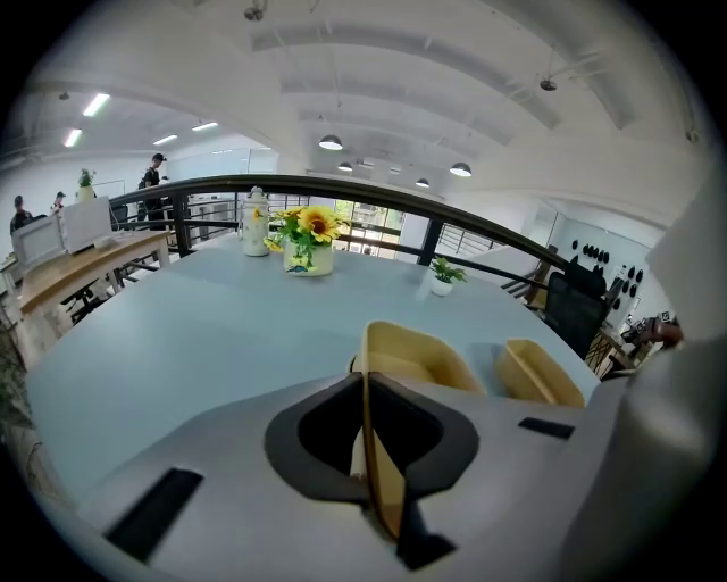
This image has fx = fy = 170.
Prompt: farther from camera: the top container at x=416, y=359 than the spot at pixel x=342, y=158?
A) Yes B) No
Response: B)

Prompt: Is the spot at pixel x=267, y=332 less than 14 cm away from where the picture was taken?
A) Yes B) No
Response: B)

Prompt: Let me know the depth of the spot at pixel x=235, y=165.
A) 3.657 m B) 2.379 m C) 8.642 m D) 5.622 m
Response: A)

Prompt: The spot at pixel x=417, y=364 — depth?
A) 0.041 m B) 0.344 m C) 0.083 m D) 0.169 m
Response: D)

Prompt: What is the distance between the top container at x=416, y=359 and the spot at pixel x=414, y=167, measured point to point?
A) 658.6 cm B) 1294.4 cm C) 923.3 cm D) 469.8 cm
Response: A)

